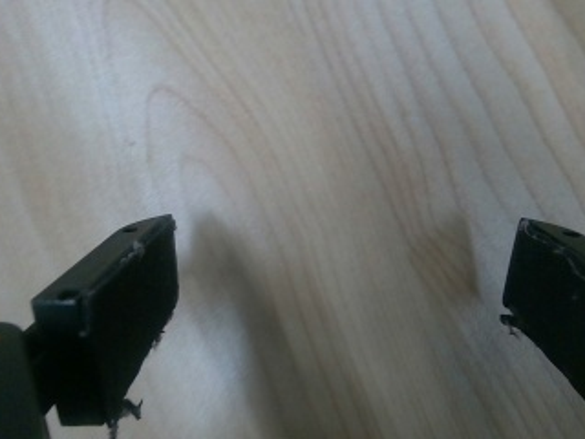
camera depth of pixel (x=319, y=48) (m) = 0.111
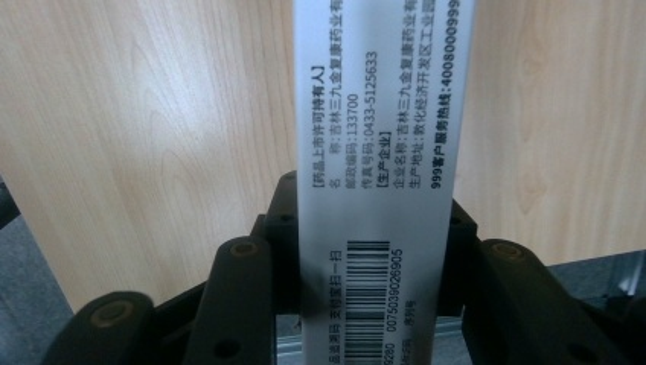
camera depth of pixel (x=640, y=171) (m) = 0.283
